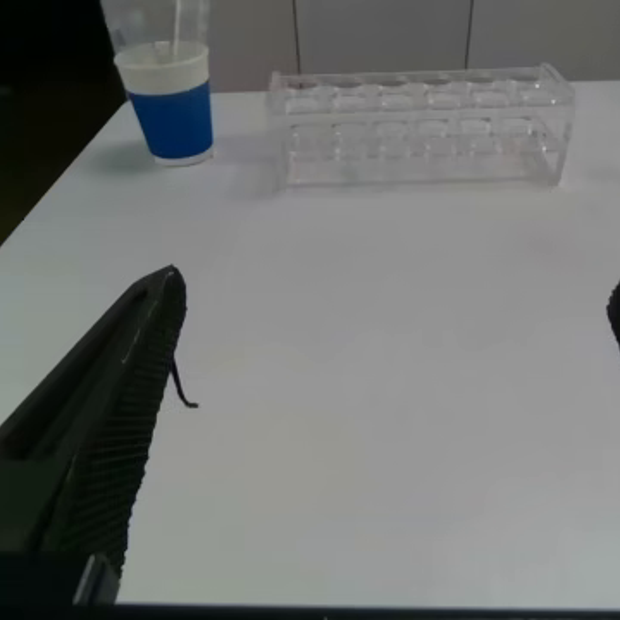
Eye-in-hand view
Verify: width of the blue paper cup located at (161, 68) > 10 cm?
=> no
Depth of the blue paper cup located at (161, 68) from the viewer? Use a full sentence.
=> The z-distance from the camera to the blue paper cup located at (161, 68) is 17.5 in.
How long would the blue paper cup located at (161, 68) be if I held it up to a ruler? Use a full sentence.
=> The object referred to as the blue paper cup located at (161, 68) is roughly 3.9 in long.
